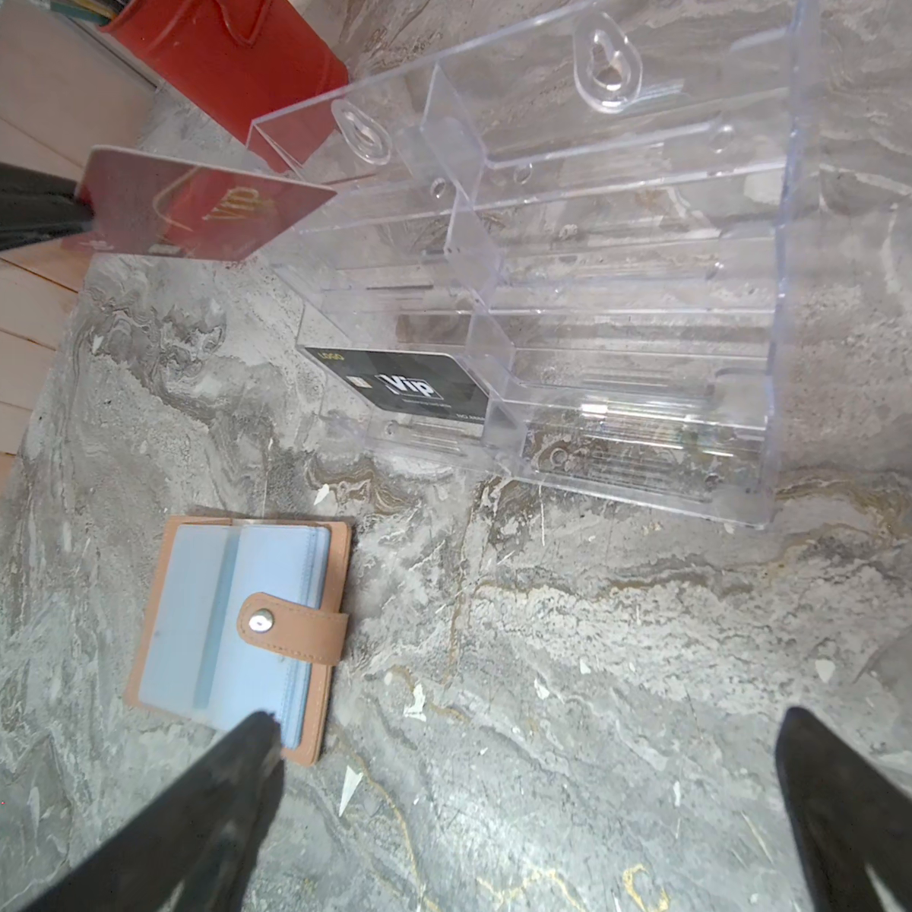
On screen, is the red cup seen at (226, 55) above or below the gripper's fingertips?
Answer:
Above.
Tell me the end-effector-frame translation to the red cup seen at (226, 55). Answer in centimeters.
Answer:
left: 19.1, then up: 15.0, then forward: 31.7
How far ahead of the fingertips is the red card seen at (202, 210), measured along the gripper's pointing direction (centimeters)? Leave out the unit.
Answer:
9.1
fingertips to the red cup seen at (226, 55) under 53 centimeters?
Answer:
Yes.
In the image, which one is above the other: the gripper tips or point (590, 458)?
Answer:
Point (590, 458).
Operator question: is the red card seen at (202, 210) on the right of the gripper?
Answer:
No.
